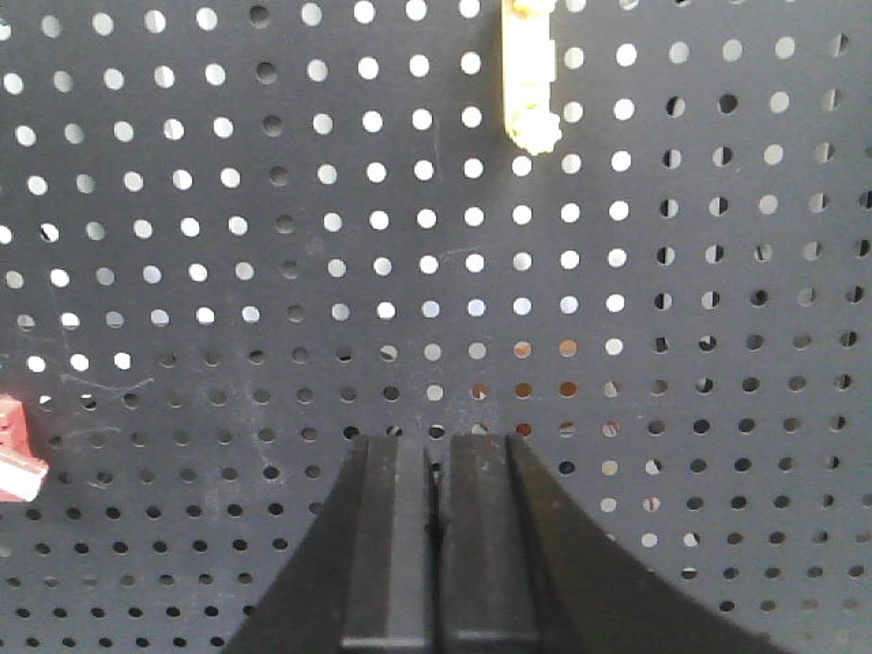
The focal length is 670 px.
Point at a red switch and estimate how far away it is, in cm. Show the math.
Location: (22, 470)
Opposite edges: (24, 417), (24, 500)
Apparent size = 500 - 417 = 83 px
True size ≈ 3.0 cm
Depth = focal length * true size / apparent size = 670 * 3.0 / 83 = 24.2 cm
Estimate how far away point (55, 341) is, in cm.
24.8
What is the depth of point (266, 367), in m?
0.249
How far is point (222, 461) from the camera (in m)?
0.262
